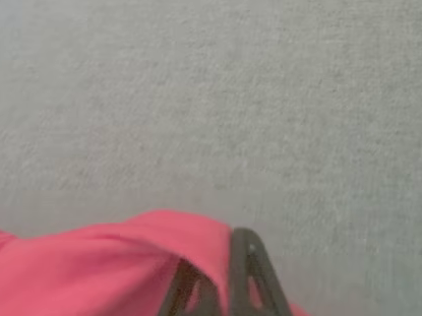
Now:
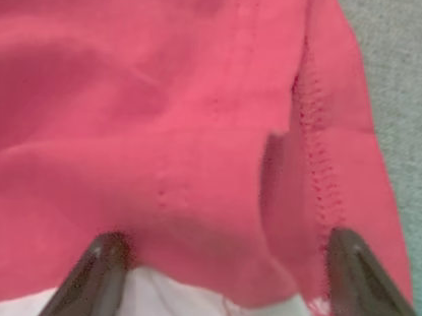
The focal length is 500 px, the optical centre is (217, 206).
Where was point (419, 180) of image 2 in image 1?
[418, 255]
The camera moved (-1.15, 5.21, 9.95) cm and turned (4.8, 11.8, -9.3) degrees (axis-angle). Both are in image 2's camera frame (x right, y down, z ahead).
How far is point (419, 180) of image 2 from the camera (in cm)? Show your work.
Same point in image 1: (418, 255)
Lens distortion: small
Corrected for the turn = (418, 255) rotated by (-4.8, -11.8, 9.3) degrees = (295, 316)
Shift in y = 316 - 180 = 136 px
Pixels from centre = 316 - 206 = 110 px
Depth = (focal length * move down - pixels from centre * move ahead) / shift = (500 * 5.21 - 110 * 9.95) / 136 = (2605 - 1094.5) / 136 = 1510.5 / 136 = 11.1 cm
